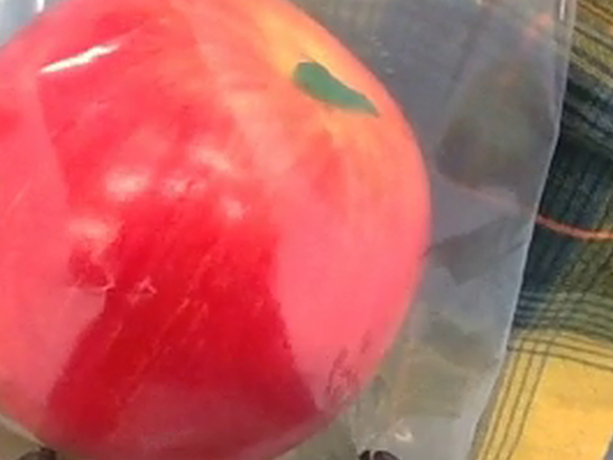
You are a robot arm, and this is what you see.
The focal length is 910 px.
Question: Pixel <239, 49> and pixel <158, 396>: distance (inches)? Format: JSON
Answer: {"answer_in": 1.9}

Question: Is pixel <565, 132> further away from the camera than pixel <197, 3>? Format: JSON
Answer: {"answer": true}

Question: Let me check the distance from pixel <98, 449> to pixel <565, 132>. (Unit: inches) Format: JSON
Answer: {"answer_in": 3.7}

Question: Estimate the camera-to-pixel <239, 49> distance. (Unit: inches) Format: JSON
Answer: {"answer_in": 5.0}

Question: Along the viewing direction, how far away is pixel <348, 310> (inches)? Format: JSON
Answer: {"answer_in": 5.1}

